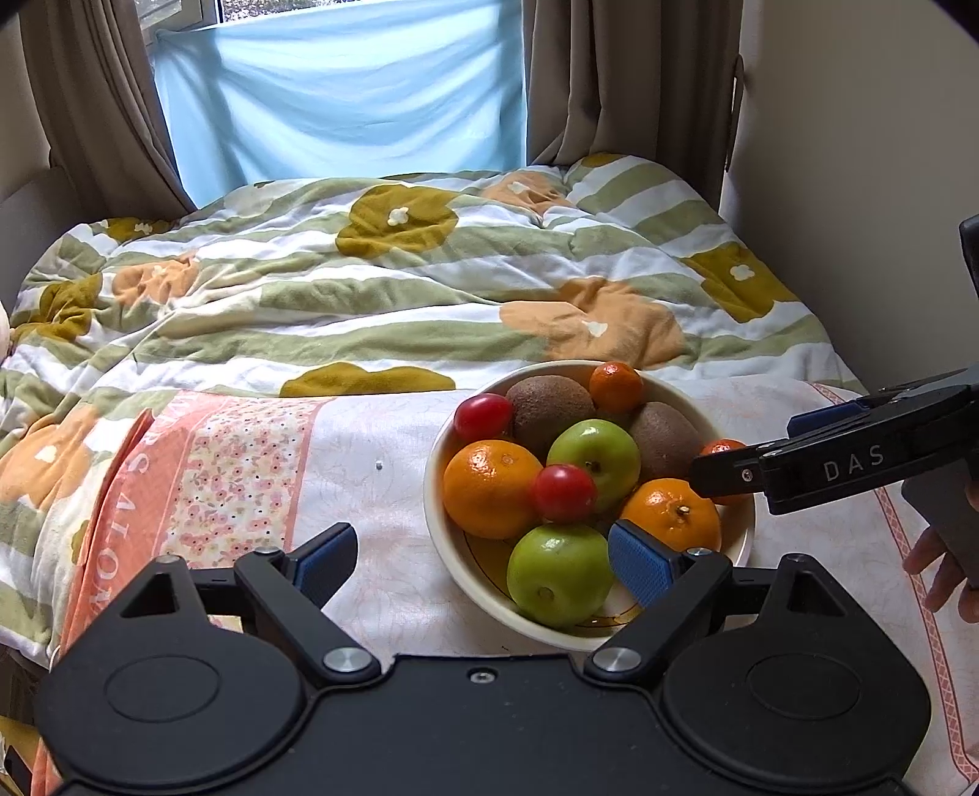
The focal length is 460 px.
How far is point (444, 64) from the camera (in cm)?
104.3
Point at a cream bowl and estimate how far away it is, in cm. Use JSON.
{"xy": [460, 559], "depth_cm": 23.4}
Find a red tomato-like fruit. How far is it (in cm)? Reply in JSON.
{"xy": [562, 490], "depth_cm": 22.0}
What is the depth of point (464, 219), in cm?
80.2
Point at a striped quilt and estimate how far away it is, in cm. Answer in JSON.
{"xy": [409, 283], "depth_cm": 74.9}
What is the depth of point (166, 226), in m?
1.102
